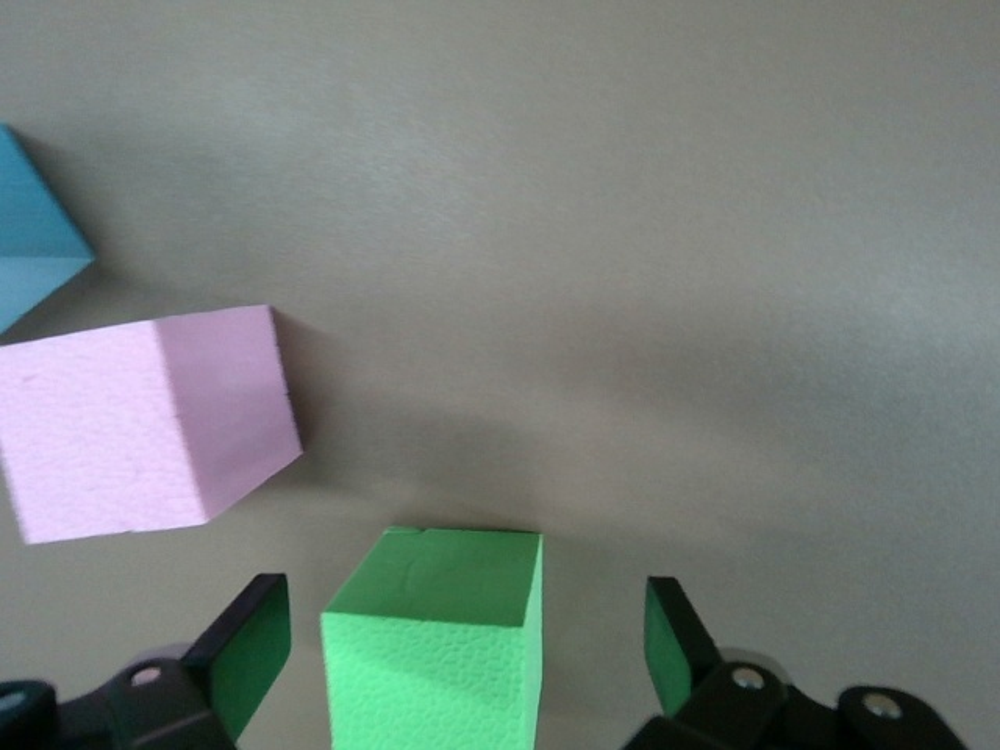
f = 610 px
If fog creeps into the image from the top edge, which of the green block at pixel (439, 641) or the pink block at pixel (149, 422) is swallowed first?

the pink block

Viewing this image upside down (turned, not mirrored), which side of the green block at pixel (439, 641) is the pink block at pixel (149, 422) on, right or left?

right

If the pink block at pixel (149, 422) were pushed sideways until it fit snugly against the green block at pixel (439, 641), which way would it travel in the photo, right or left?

right

